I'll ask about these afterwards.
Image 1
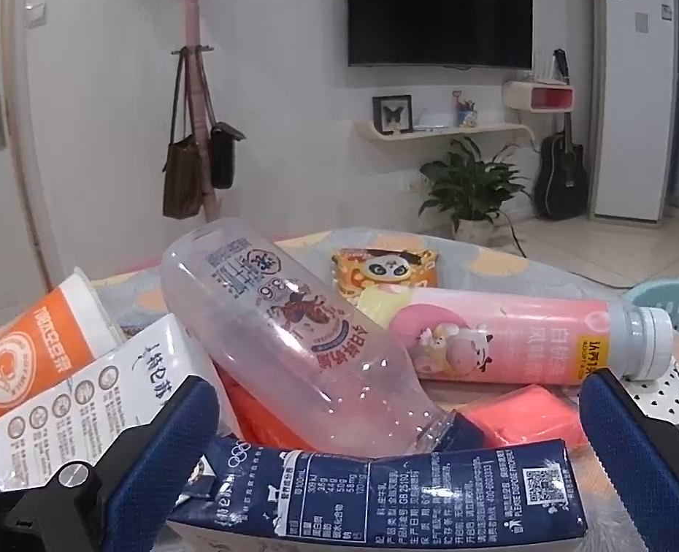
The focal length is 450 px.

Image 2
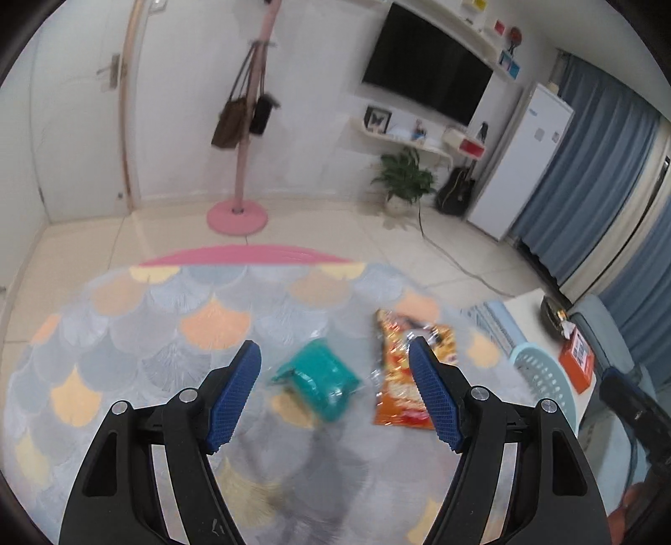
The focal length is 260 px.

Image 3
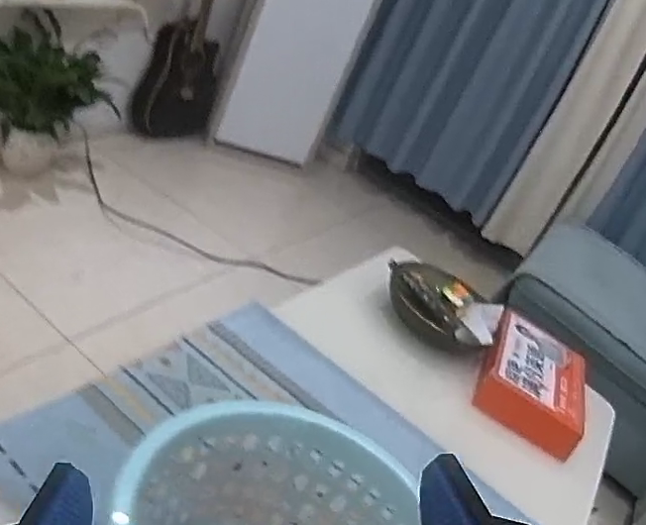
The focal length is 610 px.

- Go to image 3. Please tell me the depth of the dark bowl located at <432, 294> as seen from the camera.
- 120 cm.
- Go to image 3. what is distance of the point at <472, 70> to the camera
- 255 cm.
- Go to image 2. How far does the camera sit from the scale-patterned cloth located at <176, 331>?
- 17 cm.
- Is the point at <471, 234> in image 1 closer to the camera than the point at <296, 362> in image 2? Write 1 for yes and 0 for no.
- 0
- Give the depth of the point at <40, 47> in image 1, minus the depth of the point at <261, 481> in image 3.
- 67 cm.
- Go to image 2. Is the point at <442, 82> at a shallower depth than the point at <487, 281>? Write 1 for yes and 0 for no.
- 1
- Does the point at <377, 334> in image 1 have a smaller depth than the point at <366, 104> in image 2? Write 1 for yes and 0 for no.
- 1
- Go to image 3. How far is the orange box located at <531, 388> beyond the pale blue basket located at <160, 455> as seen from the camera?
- 65 cm.
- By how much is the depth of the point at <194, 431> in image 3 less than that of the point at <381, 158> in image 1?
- 149 cm.
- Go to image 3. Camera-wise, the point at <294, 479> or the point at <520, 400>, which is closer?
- The point at <294, 479>.
